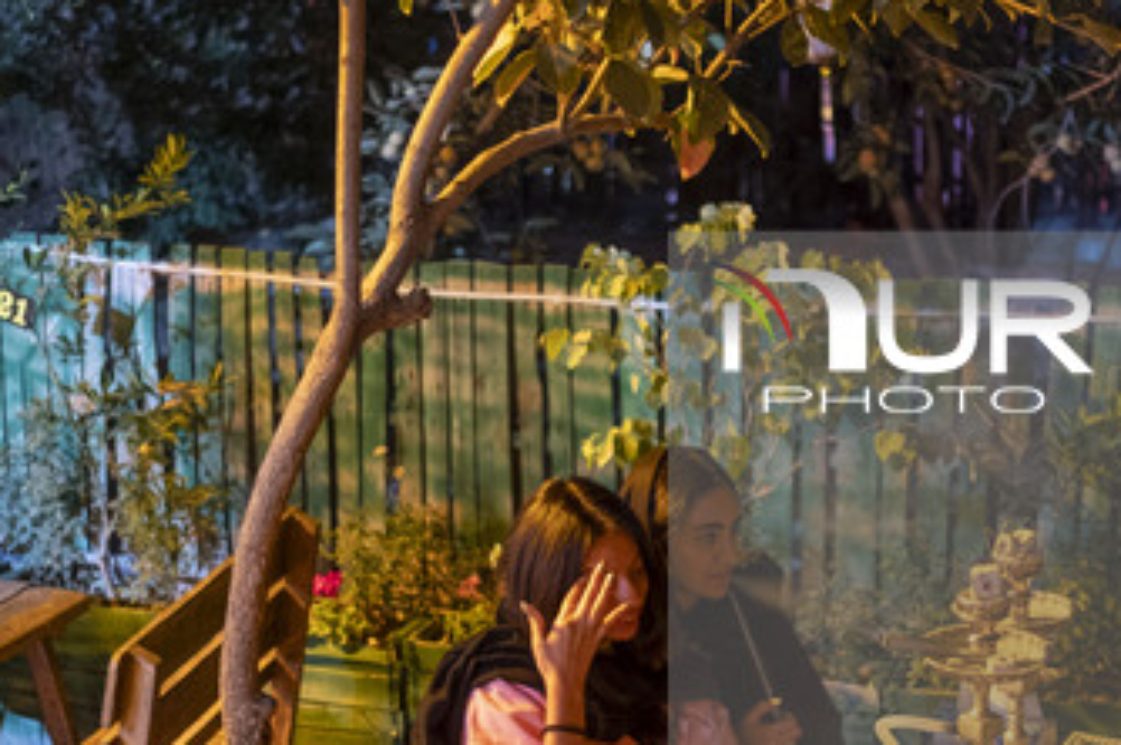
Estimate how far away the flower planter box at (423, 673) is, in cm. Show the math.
Endpoints: (446, 616), (407, 732)
Real size ≈ 36.3 cm
Apparent size = sqrt((446 - 407)^2 + (732 - 616)^2) = 122 px
Focal length ≈ 1850 px
Distance = focal length * real size / apparent size = 1850 * 36.3 / 122 = 550.5 cm
